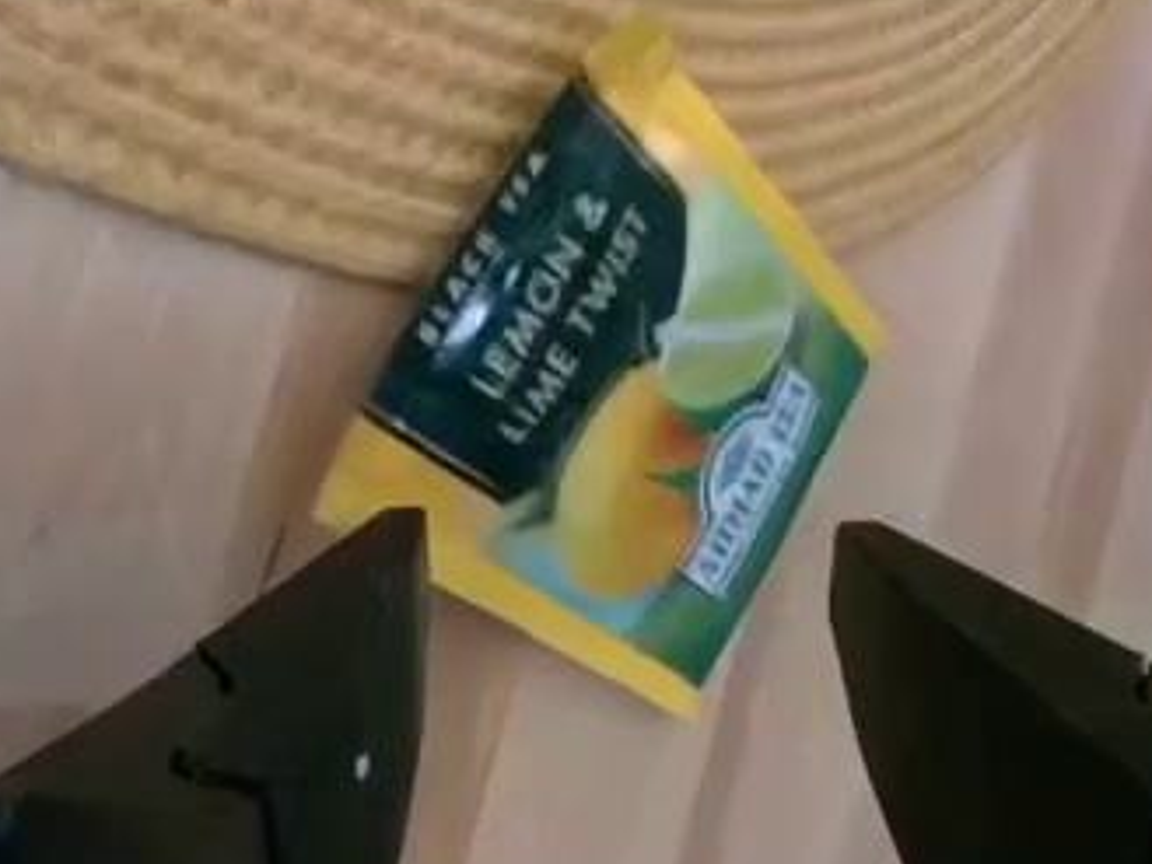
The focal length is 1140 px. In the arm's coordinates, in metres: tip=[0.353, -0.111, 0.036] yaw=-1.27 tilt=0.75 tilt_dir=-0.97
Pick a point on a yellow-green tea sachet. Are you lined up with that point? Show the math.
Yellow-green tea sachet: at (604, 372)
Going straight down, the gripper lands at: (504, 520)
Error right in the image ≈ 0.013 m
Error up in the image ≈ 0.016 m
Image right, in the arm's axes = (cos(yaw), sin(yaw)) = (cos(-1.27), sin(-1.27)) = (0.296, -0.955)
Image up, in the arm's axes = (-sin(yaw), cos(yaw)) = (0.955, 0.296)
Move = error right × image right + error up × image up = 0.013 × (0.296, -0.955) + 0.016 × (0.955, 0.296) = (0.019, -0.008) m
Goal = tip + move = (0.353, -0.111) + (0.019, -0.008) = (0.372, -0.119) m
Length of the move = √(0.019² + (-0.008)²) = 0.021 m
Lined up (within 0.02 m)? 0.021 ≥ 0.02, so no
